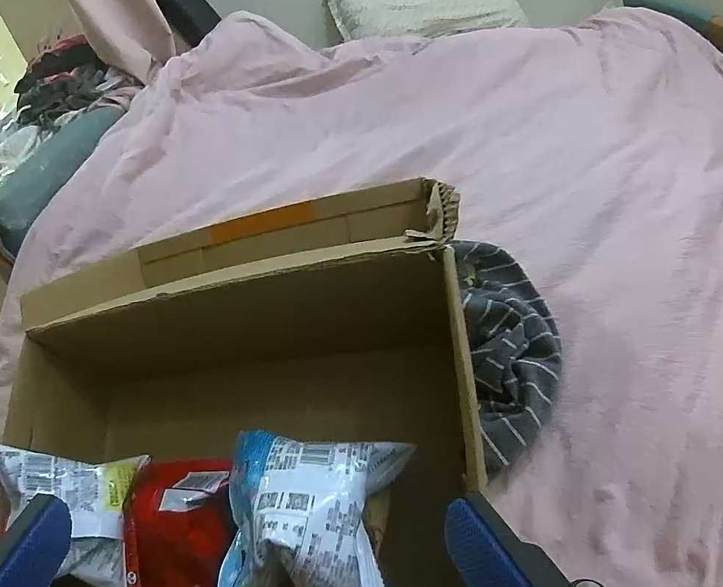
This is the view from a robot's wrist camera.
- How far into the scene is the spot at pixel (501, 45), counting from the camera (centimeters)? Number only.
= 82.8
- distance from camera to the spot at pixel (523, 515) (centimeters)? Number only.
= 24.6
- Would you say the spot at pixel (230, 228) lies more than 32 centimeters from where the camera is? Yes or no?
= yes
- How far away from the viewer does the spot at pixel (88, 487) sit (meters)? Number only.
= 0.207
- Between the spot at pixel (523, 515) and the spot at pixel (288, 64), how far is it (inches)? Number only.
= 36.2
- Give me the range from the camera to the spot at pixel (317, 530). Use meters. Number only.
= 0.172
